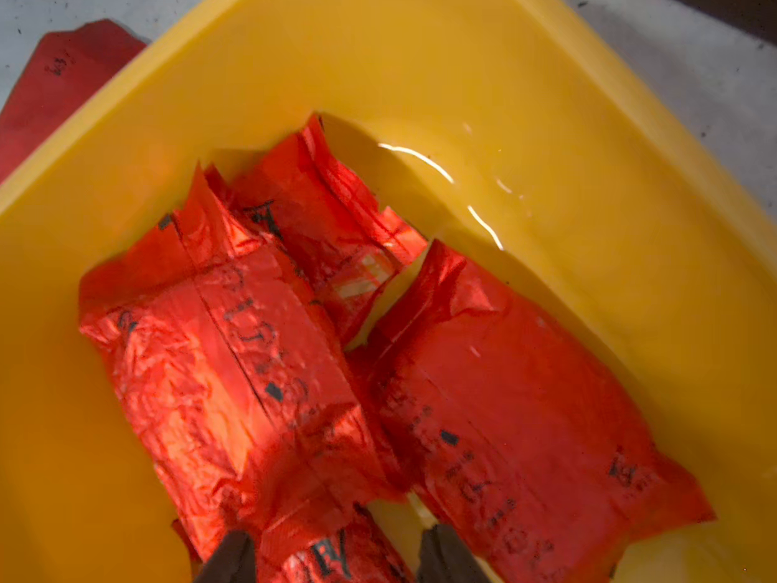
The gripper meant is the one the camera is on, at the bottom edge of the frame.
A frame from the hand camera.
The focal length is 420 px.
The forward offset of the smooth tub located at 4,268 from the gripper's fingertips along the tool axis is 3.6 centimetres.
The sideways correction needed to align the end effector with the smooth tub located at 4,268 is 8.5 centimetres to the left.
In image space, the end effector points at the smooth tub located at 4,268 after moving up.
